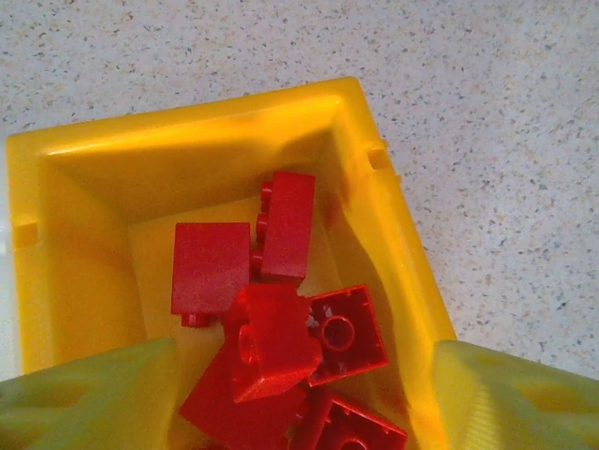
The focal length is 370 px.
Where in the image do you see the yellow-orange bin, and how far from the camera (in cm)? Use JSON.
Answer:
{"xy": [187, 122], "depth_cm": 12.2}

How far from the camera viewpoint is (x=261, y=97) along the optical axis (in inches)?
5.02

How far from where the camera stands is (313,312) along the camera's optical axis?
144mm

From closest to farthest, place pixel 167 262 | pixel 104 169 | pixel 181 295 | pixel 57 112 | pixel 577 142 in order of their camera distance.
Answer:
pixel 104 169 → pixel 181 295 → pixel 167 262 → pixel 57 112 → pixel 577 142

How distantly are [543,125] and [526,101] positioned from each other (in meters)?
0.019

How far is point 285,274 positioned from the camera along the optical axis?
0.154m

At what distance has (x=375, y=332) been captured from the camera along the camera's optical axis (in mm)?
140

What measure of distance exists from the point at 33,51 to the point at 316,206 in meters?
0.189

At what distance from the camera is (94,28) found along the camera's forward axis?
219 millimetres

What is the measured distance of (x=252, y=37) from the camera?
0.748ft

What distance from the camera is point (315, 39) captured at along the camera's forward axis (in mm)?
232

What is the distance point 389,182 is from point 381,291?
0.137 ft

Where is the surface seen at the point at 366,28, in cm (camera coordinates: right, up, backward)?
(4.4, 12.9, -23.9)

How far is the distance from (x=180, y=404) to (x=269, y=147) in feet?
0.396

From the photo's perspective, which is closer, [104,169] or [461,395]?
[461,395]

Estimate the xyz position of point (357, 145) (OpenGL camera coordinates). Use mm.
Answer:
(20, 27, -128)

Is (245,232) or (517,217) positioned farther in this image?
(517,217)

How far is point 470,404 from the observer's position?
74 mm
